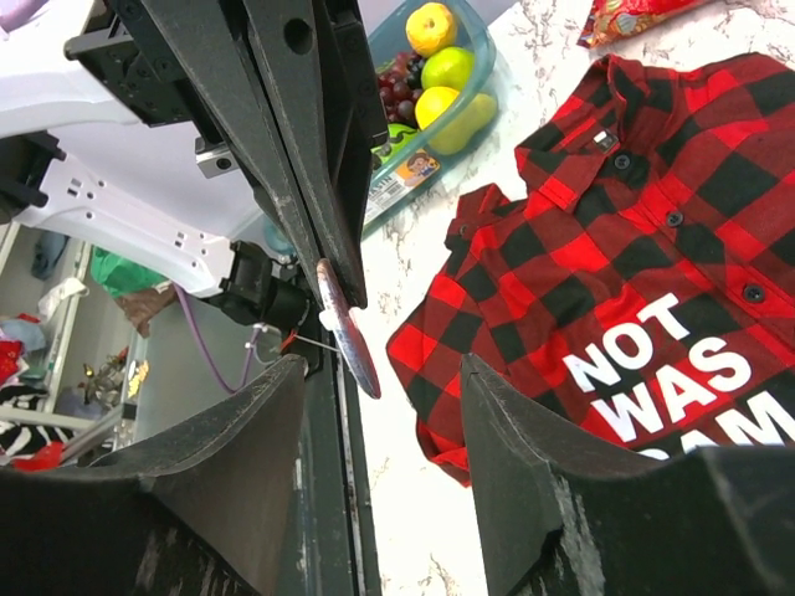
1. Which side of the image centre has room free of the shirt @ 646,211, right or left? Answer in JSON.
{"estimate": "left"}
2. If I poke the shirt @ 646,211 on its left side, will it slide toward the centre of the photo? Answer in JSON.
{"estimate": "no"}
